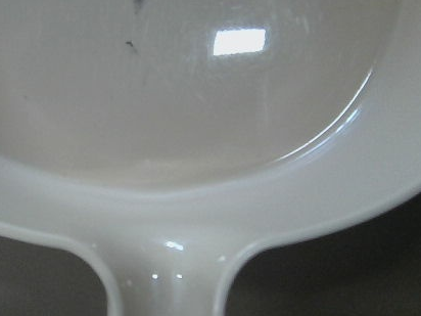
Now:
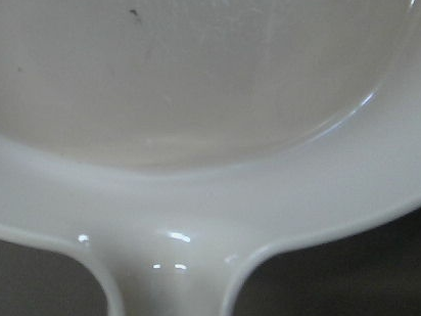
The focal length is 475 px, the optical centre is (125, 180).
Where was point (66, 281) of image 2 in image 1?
[50, 263]
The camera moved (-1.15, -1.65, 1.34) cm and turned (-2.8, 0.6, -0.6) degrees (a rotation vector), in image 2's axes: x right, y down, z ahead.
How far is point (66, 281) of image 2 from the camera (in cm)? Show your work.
In image 1: (50, 263)
Lens distortion: small
With the camera's turn undone = (50, 263) rotated by (2.8, -0.6, 0.6) degrees = (45, 239)
Disparity in y = 239 − 281 = -42 px
Pixels from centre = 239 − 180 = 59 px
Depth = (focal length × move down − pixels from centre × move ahead) / disparity = (475 × (-1.65) − 59 × 1.34) / (-42) = (-783.75 − 79.06) / (-42) = -862.81 / (-42) = 20.5 cm
